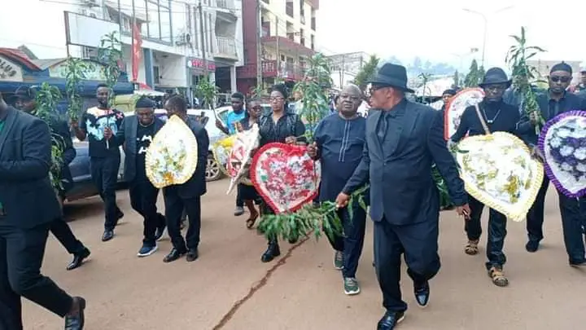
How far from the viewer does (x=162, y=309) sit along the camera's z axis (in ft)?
11.9

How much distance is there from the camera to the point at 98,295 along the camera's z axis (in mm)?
3922

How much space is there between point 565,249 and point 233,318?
357 centimetres

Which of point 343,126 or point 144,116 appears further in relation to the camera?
point 144,116

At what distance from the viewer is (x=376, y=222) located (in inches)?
124

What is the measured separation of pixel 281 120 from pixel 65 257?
2804 mm

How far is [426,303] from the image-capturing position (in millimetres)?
3506

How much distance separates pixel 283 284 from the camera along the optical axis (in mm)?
4043

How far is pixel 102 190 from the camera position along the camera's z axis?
5.51 m

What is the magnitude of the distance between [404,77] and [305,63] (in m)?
2.02

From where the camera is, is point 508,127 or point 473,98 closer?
point 508,127

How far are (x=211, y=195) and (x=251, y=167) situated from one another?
3.78 meters

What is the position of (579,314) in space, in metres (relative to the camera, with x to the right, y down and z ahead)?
(2.13, 1.11, 3.36)

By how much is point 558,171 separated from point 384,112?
1987 mm

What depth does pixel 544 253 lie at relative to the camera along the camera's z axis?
15.4 feet

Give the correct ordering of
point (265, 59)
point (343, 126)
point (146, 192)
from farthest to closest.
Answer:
point (265, 59), point (146, 192), point (343, 126)

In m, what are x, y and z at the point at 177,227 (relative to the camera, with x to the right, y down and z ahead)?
(-1.21, 0.66, 4.73)

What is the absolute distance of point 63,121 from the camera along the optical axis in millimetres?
5309

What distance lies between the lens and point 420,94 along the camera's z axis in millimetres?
15180

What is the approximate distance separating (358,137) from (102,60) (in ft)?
15.3

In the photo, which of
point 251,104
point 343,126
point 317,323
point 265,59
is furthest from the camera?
point 265,59

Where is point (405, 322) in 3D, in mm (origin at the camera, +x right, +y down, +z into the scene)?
(826, 1151, 3312)

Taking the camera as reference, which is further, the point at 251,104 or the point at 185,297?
the point at 251,104
